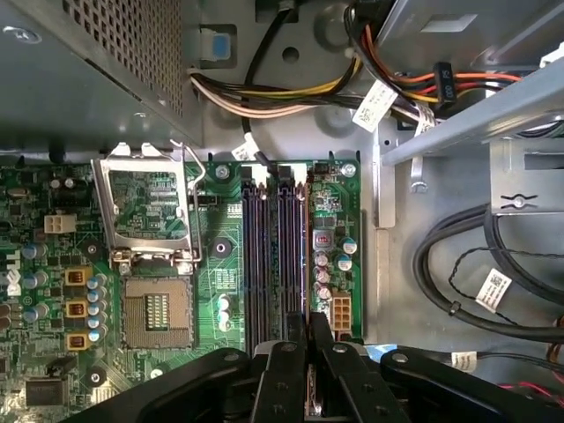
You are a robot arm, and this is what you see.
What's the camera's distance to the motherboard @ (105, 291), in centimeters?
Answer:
20.0 centimeters
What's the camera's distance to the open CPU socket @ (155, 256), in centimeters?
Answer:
19.7 centimeters
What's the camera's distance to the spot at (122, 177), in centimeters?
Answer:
19.9 centimeters
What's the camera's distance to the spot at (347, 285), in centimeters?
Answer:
19.8 centimeters
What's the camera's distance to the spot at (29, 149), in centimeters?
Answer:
20.0 centimeters
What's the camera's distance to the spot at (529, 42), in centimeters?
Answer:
15.9 centimeters
